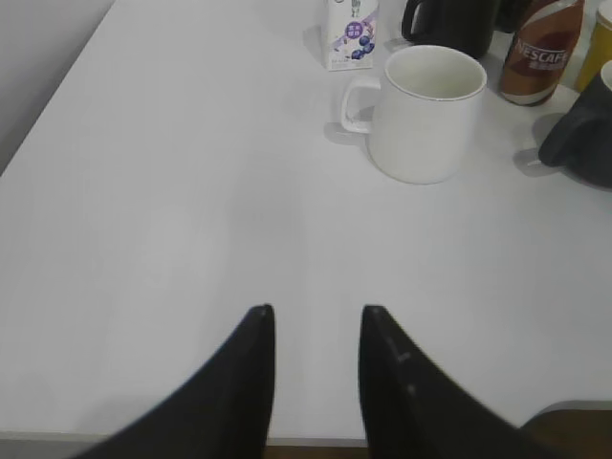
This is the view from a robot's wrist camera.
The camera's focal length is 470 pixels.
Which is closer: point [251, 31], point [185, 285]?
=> Looks like point [185, 285].
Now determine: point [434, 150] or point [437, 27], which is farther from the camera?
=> Point [437, 27].
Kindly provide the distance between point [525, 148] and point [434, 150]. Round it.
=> Roughly 0.12 m in a straight line.
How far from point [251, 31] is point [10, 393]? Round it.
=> Approximately 0.47 m.
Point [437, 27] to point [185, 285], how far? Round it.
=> That's roughly 0.39 m.
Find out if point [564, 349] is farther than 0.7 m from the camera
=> No.
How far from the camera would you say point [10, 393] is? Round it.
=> Roughly 0.29 m from the viewpoint.
